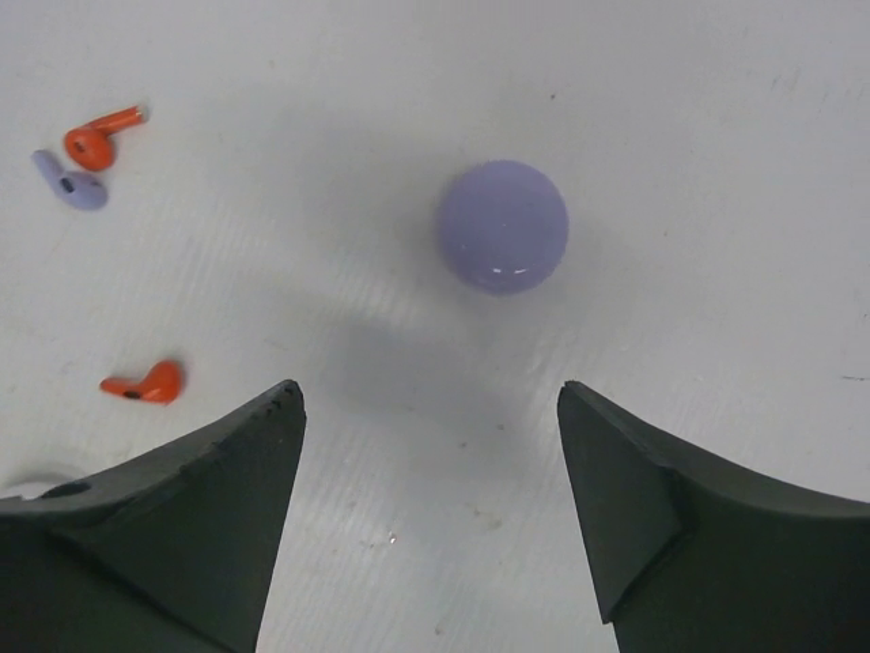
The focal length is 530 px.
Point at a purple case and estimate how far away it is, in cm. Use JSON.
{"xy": [500, 225], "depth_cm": 19.2}
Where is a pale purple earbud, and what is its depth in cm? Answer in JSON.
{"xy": [71, 181], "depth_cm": 19.6}
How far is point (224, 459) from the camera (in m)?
0.093
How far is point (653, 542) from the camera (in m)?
0.087
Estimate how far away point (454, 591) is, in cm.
21.6
